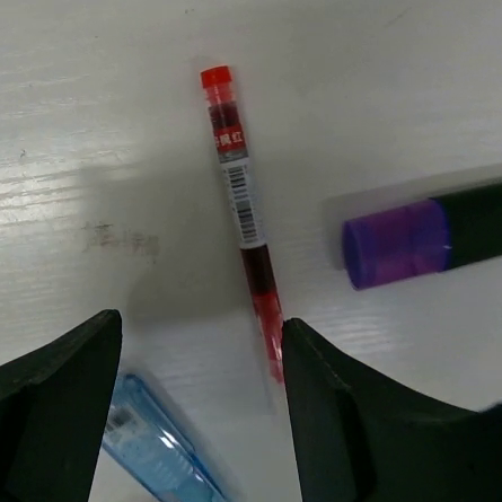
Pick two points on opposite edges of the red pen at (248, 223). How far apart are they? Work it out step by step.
Actual span ≈ 11.0 cm
Edge pixels: (213, 68), (282, 373)
Apparent span = √((282 − 213)² + (373 − 68)²) = 313 px
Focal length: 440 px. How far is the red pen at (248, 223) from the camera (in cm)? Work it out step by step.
Distance = focal length × actual span ÷ apparent span = 440 × 11.0 ÷ 313 = 15.5 cm
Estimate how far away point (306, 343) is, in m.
0.11
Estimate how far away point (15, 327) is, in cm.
15.9
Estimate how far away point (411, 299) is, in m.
0.17
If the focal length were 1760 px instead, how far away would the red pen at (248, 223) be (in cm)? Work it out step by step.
Distance = focal length × actual span ÷ apparent span = 1760 × 11.0 ÷ 313 = 61.9 cm
